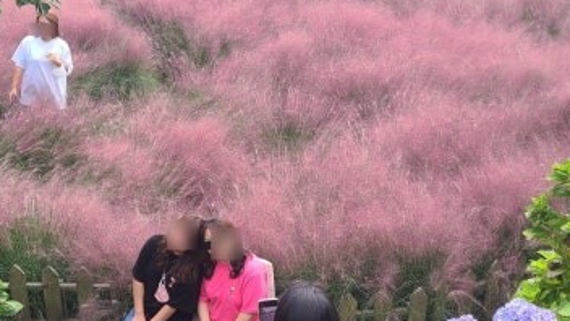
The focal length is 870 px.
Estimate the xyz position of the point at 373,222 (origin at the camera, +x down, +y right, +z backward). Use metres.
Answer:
(0.41, 0.57, -5.67)

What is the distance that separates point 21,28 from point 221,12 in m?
2.38

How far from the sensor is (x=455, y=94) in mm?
8580

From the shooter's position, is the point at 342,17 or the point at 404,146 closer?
the point at 404,146

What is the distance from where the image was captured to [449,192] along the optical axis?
6438mm

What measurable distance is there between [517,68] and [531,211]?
6.34m

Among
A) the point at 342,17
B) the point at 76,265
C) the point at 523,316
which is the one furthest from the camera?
the point at 342,17

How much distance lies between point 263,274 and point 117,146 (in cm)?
288

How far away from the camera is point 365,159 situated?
22.7 feet

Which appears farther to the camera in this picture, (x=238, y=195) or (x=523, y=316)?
(x=238, y=195)

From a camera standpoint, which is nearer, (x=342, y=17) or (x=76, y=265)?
(x=76, y=265)

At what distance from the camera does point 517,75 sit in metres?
8.99

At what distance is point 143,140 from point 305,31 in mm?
3449

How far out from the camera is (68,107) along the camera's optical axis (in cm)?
800

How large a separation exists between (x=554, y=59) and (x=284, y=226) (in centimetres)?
487

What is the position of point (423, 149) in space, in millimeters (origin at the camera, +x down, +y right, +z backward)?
(-84, 1141, -7294)

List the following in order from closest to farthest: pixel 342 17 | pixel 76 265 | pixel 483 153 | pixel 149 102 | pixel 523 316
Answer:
pixel 523 316 → pixel 76 265 → pixel 483 153 → pixel 149 102 → pixel 342 17

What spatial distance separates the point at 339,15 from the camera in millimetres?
10734

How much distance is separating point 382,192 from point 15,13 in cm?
605

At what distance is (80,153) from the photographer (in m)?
7.20

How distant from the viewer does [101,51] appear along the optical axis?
9.67m

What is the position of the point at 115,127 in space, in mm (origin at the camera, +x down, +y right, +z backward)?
(-298, -1520, -7762)

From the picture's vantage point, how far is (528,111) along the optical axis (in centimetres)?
800
